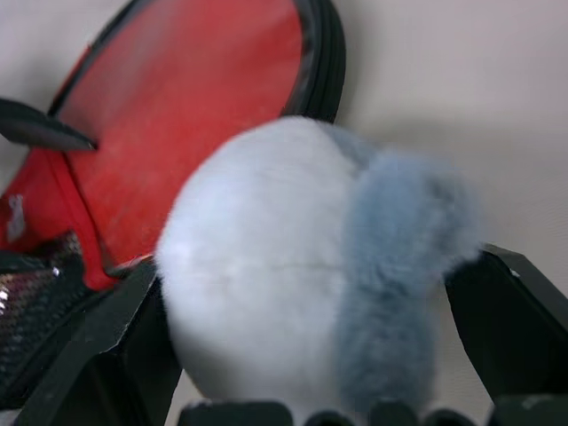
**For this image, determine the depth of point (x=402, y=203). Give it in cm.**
Roughly 6.9 cm

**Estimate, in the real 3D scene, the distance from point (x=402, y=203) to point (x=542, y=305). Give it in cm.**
Roughly 3.0 cm

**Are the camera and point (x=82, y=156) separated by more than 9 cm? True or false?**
True

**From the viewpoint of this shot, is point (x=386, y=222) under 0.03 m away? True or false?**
False

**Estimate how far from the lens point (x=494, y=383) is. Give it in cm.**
Roughly 7.2 cm

